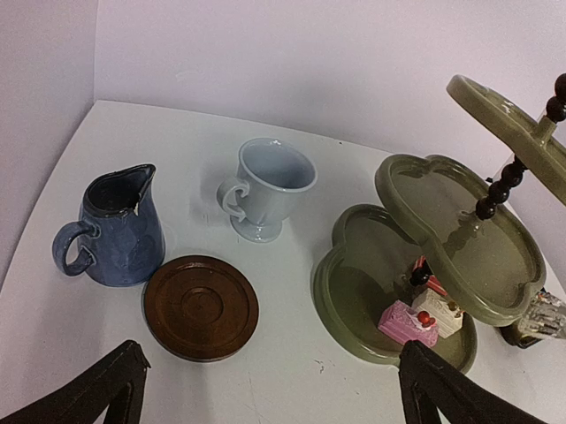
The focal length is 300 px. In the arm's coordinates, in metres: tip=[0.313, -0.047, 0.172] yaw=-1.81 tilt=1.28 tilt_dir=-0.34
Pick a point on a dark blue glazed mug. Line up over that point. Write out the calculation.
Dark blue glazed mug: pixel (117, 229)
Going straight down, the gripper lands at: (210, 415)
Offset right in the image ≈ -0.103 m
Offset up in the image ≈ 0.120 m
Image right, in the arm's axes = (cos(yaw), sin(yaw)) = (cos(-1.81), sin(-1.81)) = (-0.237, -0.972)
Image up, in the arm's axes = (-sin(yaw), cos(yaw)) = (0.972, -0.237)
Move = offset right × image right + offset up × image up = -0.103 × (-0.237, -0.972) + 0.120 × (0.972, -0.237) = (0.141, 0.072) m
New position = tip + move = (0.313, -0.047) + (0.141, 0.072) = (0.454, 0.025) m
Distance to move = √(0.141² + 0.072²) = 0.158 m
Lined up before moving (within 0.02 m)? 0.158 ≥ 0.02, so no
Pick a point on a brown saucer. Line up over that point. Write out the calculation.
Brown saucer: pixel (201, 308)
Going straight down, the gripper lands at: (210, 415)
Offset right in the image ≈ -0.019 m
Offset up in the image ≈ 0.099 m
Image right, in the arm's axes = (cos(yaw), sin(yaw)) = (cos(-1.81), sin(-1.81)) = (-0.237, -0.972)
Image up, in the arm's axes = (-sin(yaw), cos(yaw)) = (0.972, -0.237)
Move = offset right × image right + offset up × image up = -0.019 × (-0.237, -0.972) + 0.099 × (0.972, -0.237) = (0.101, -0.005) m
New position = tip + move = (0.313, -0.047) + (0.101, -0.005) = (0.414, -0.052) m
Distance to move = √(0.101² + (-0.005)²) = 0.101 m
Lined up before moving (within 0.02 m)? 0.101 ≥ 0.02, so no
